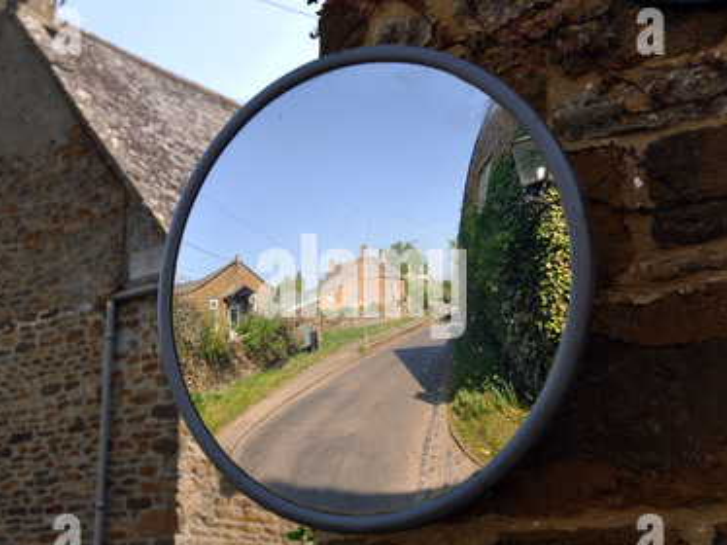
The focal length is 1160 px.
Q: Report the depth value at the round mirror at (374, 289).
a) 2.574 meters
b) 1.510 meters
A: b
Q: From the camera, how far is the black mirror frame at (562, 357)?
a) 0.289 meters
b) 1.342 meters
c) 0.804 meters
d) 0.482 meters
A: b
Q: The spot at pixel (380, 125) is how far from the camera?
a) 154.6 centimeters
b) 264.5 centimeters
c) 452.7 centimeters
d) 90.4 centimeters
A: a
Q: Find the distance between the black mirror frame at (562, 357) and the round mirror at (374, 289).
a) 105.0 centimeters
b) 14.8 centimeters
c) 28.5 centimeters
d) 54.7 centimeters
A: c
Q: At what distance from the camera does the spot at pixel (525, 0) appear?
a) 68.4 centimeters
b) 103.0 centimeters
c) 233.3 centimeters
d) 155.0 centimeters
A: d
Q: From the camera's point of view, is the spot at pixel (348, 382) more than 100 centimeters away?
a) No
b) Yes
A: b
